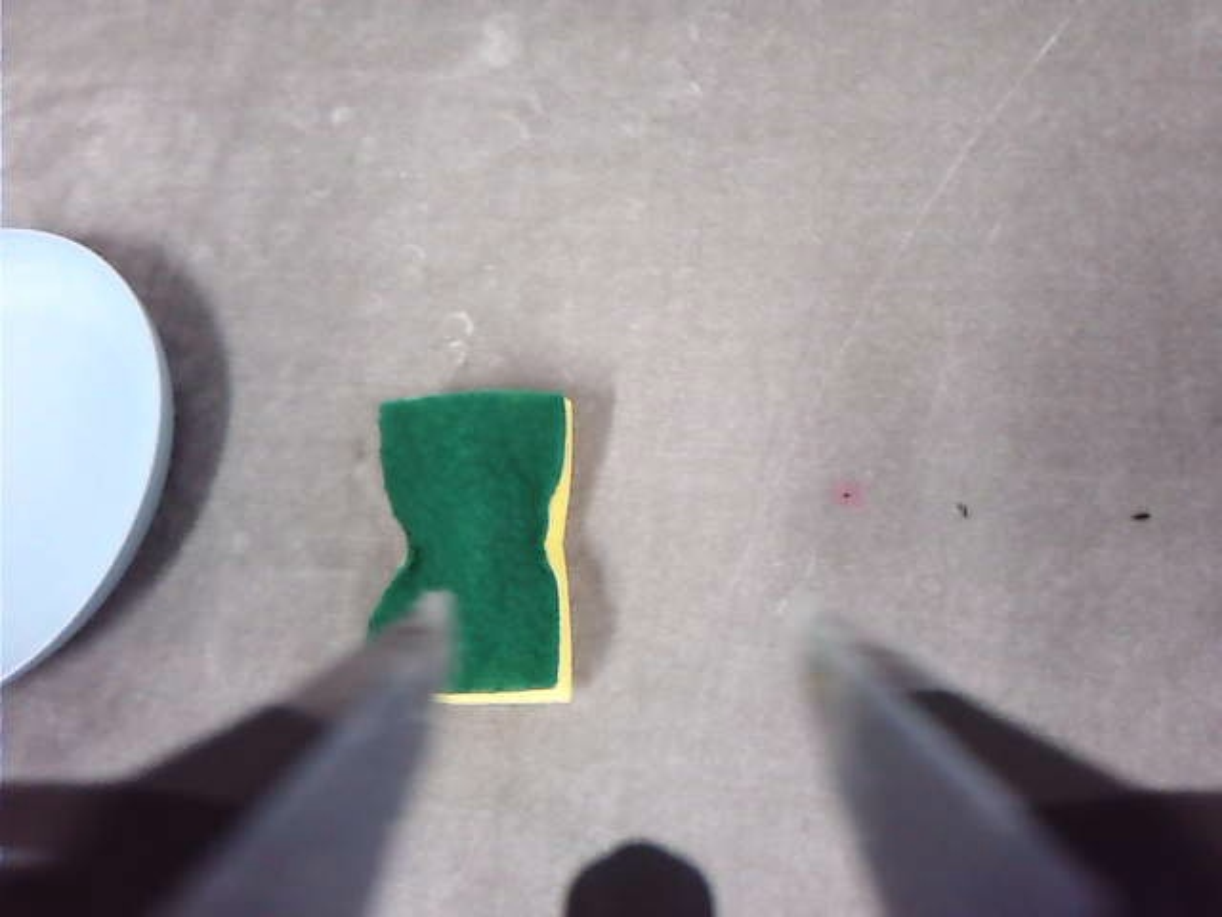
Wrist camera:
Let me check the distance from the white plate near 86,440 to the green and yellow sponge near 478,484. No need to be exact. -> 184 millimeters
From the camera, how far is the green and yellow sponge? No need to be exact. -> 286 millimeters
